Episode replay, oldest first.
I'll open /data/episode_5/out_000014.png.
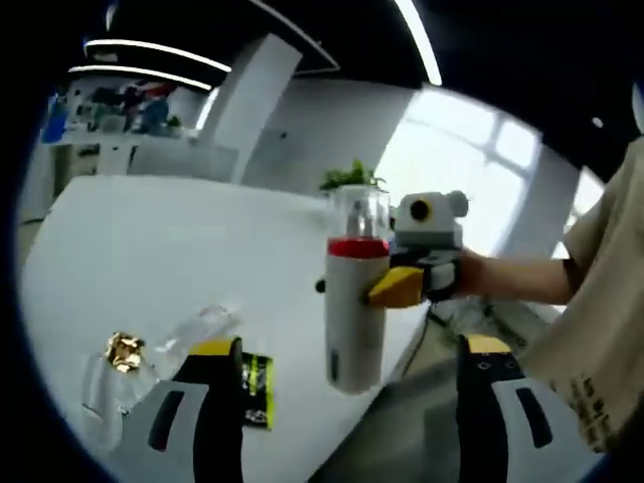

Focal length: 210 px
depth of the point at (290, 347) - 32.1 centimeters
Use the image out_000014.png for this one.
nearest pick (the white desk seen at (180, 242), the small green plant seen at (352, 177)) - the white desk
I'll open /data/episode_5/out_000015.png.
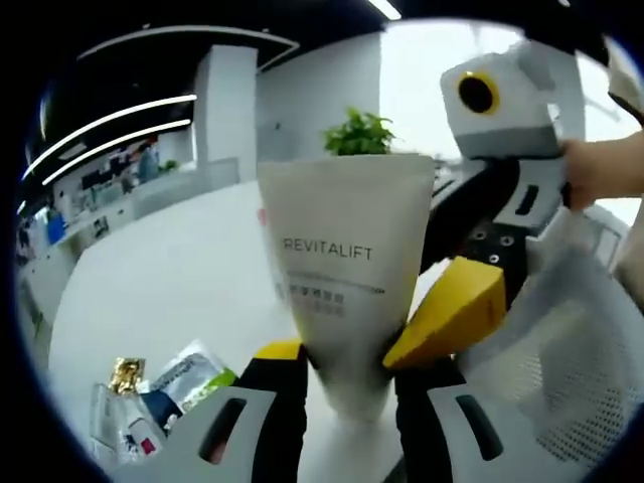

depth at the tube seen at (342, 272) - 6.4 centimeters
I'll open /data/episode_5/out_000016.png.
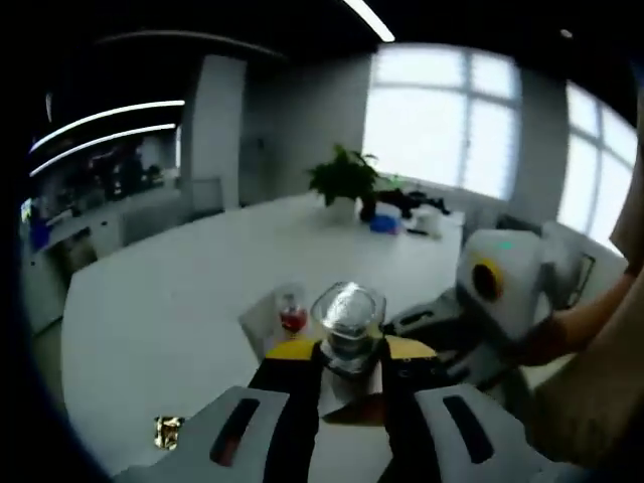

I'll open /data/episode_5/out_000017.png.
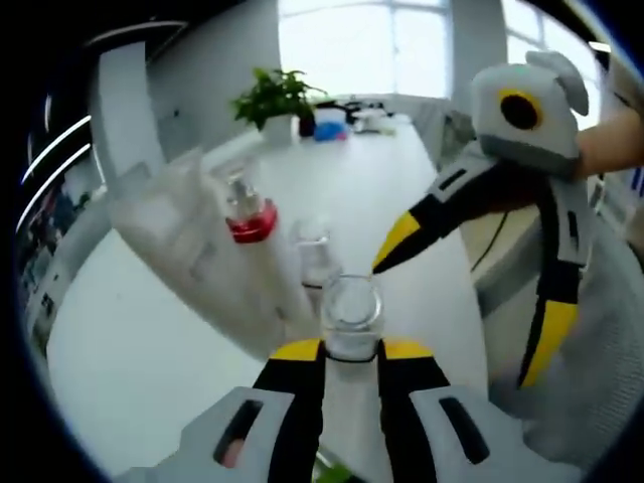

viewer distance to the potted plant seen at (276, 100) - 65.9 centimeters
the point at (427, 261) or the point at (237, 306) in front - the point at (237, 306)
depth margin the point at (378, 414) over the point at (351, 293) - 4.5 centimeters
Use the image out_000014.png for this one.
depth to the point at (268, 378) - 24.5 centimeters
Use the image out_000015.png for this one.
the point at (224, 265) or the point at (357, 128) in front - the point at (224, 265)
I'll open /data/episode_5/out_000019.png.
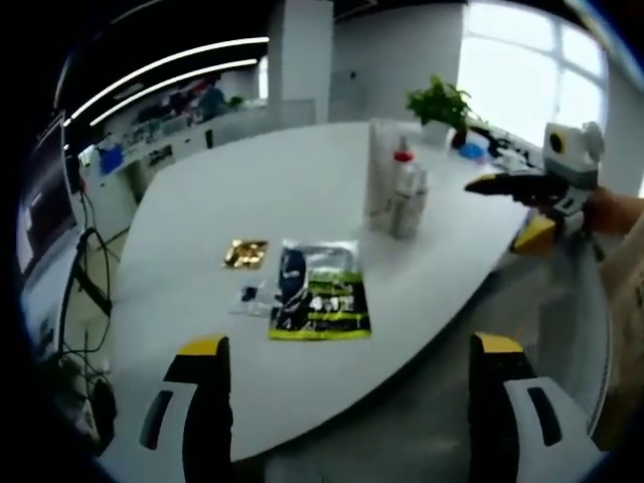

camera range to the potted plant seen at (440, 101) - 79.0 centimeters
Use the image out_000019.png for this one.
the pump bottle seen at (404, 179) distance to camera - 28.5 centimeters
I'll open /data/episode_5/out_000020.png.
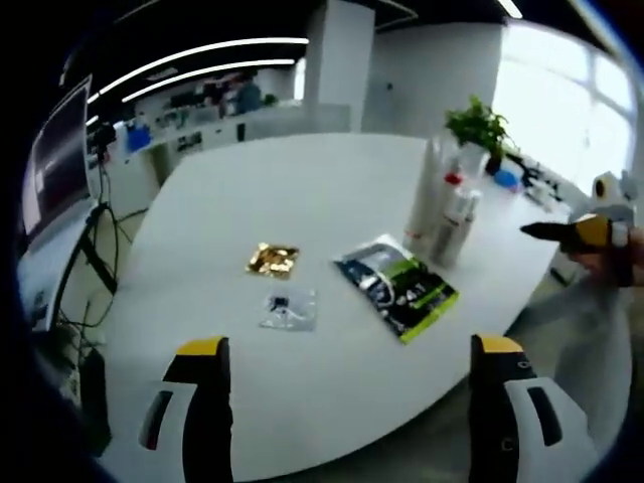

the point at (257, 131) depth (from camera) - 102.1 centimeters
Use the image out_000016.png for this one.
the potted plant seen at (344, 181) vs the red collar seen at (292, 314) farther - the potted plant
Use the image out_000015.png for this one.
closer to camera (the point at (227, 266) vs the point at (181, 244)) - the point at (227, 266)
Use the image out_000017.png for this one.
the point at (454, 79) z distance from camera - 136.7 centimeters
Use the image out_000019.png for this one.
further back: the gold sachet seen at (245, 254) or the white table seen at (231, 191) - the white table
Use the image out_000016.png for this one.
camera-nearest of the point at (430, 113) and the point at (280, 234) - the point at (280, 234)
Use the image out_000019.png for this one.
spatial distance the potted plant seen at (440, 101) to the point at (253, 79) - 482.5 centimeters
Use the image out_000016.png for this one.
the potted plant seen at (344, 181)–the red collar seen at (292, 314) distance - 79.7 centimeters
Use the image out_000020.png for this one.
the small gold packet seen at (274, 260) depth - 29.7 centimeters
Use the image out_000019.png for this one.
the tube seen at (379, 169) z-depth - 29.1 centimeters
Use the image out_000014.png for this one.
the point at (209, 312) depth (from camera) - 27.1 centimeters
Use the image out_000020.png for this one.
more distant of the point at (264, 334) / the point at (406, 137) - the point at (406, 137)
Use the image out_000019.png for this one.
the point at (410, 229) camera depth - 34.8 centimeters
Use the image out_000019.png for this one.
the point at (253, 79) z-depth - 345.9 centimeters
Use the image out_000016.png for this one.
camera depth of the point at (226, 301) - 44.9 centimeters
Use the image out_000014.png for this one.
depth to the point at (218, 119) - 188.4 centimeters
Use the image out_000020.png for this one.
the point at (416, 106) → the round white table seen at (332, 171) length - 257.8 centimeters
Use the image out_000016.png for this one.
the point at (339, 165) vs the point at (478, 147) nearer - the point at (339, 165)
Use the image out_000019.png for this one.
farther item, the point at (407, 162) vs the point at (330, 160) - the point at (330, 160)
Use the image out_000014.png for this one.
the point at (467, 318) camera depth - 175.1 centimeters
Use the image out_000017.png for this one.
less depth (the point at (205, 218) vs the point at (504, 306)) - the point at (205, 218)
